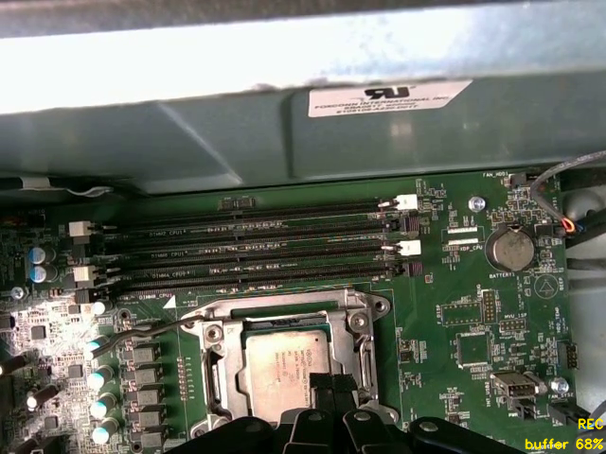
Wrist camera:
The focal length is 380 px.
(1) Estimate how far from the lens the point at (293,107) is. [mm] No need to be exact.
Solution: 75 mm
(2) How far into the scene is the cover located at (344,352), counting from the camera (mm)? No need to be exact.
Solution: 177 mm
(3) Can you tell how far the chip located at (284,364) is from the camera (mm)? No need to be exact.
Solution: 176 mm
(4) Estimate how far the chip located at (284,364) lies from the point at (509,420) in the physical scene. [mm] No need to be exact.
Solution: 118 mm
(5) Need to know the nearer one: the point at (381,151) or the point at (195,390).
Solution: the point at (381,151)
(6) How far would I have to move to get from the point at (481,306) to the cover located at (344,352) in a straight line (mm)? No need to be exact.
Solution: 72 mm
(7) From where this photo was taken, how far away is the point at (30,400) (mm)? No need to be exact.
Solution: 171 mm
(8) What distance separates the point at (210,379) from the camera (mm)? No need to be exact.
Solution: 178 mm
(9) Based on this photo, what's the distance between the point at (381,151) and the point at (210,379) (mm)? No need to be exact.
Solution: 131 mm
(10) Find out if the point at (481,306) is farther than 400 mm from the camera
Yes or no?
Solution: no
